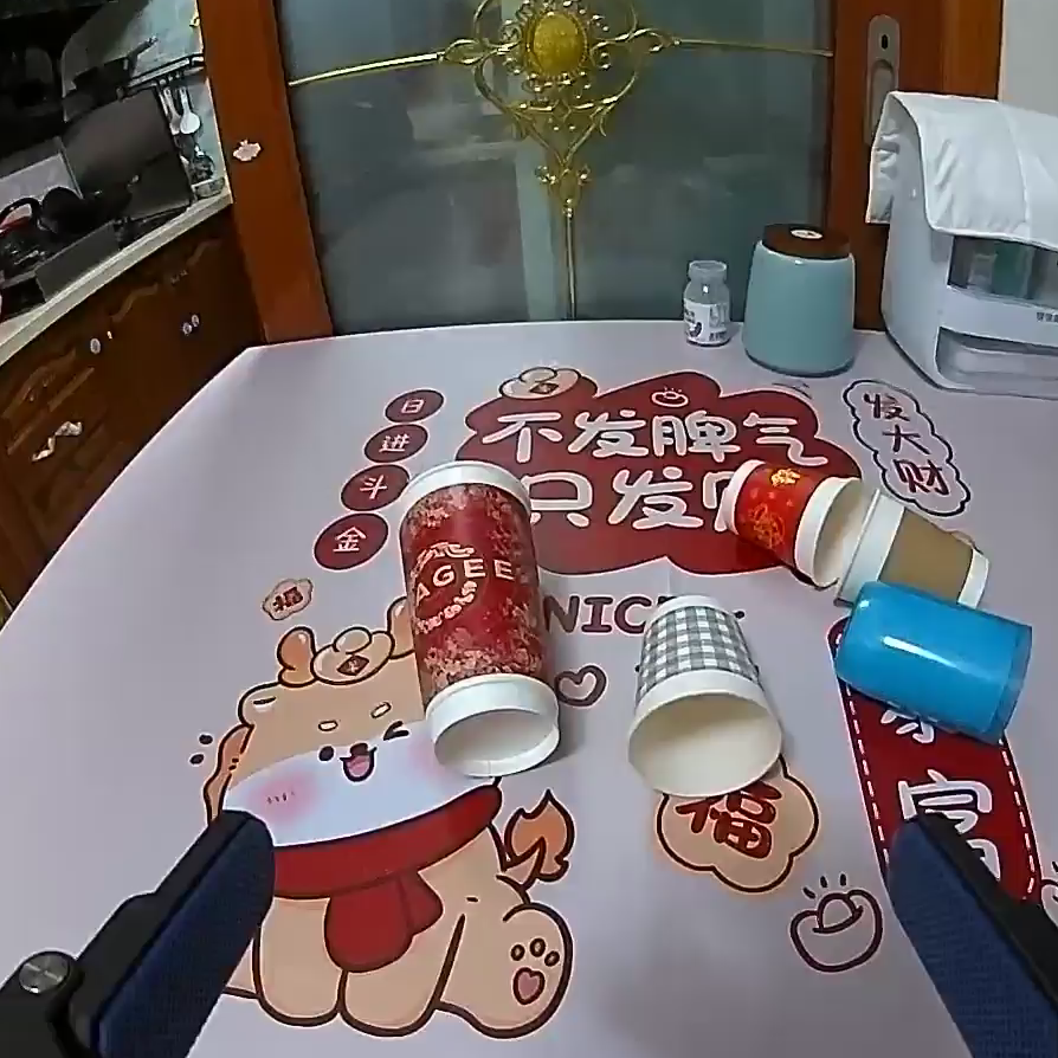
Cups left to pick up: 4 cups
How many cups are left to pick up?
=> 4 cups
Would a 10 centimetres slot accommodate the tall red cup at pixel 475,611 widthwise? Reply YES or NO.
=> YES
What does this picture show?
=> It shows a gripper reaching over a decorated table with a handful of tipped-over cups on it.
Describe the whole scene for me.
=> Several cups lie on their sides on a table cover printed with a cartoon animal and Chinese characters. Further back are a small bottle, a rounded container with a dark lid and a white appliance with a white cloth on top. Behind the table is a wood-framed glass door with gold decoration, and a kitchen counter is on the left.
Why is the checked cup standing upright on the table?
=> The checked cup isn't upright; it is lying on its side.
